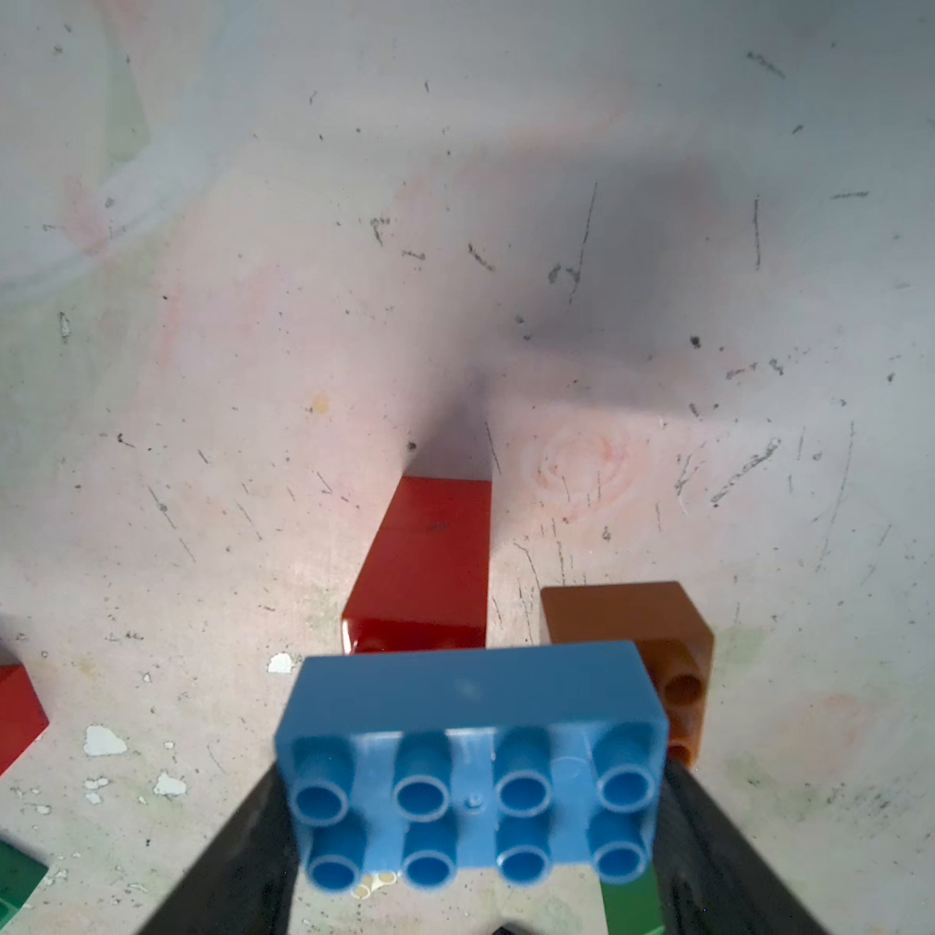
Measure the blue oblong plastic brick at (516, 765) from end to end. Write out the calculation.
True span ≈ 5.9 cm
Edges: (281, 772), (662, 761)
Apparent span = √((662 − 281)² + (772 − 761)²) = 381 px
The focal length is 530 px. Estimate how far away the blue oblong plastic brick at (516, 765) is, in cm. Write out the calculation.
Depth = focal length × true span ÷ apparent span = 530 × 5.9 ÷ 381 = 8.2 cm
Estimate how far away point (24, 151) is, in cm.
15.8
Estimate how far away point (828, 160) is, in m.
0.146
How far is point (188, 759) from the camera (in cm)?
24.3
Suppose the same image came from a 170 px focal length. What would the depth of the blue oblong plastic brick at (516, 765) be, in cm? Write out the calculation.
Depth = focal length × true span ÷ apparent span = 170 × 5.9 ÷ 381 = 2.6 cm
